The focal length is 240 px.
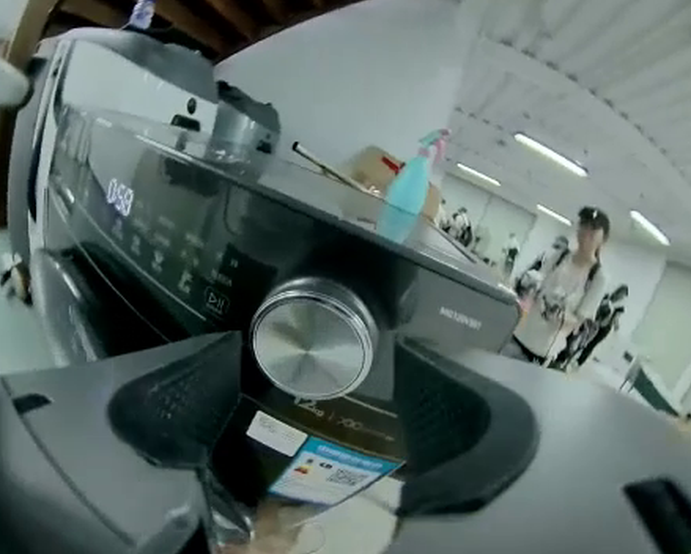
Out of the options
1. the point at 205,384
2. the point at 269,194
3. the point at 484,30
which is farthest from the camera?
the point at 484,30

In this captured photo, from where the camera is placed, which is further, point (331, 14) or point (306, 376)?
point (331, 14)

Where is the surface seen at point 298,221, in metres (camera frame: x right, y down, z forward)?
(-0.024, -0.028, 0.118)

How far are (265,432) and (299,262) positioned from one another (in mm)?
133

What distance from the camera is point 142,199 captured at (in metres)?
0.12

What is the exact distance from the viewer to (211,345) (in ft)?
0.24

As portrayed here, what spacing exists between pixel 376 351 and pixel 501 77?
342.0cm

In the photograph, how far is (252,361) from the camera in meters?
0.15

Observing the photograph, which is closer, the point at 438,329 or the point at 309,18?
the point at 438,329

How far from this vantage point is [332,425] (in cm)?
15.3

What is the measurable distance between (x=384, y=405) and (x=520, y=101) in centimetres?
377.8

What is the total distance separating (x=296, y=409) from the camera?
0.499 ft

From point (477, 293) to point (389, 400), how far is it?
81 millimetres

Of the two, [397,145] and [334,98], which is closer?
[334,98]

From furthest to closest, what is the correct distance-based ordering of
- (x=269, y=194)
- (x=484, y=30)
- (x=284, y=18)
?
(x=484, y=30) → (x=284, y=18) → (x=269, y=194)

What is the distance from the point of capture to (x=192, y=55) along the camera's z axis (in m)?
0.41

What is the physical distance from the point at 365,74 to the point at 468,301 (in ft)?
5.74

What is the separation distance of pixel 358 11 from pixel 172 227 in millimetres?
1968

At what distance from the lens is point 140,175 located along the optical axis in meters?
0.12

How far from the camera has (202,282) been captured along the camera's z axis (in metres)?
0.13

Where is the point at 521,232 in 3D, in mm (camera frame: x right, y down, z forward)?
(5447, -1131, 6534)

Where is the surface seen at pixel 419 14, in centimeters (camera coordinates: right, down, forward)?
(59.9, -174.7, 102.1)

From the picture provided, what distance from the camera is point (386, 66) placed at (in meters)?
1.22
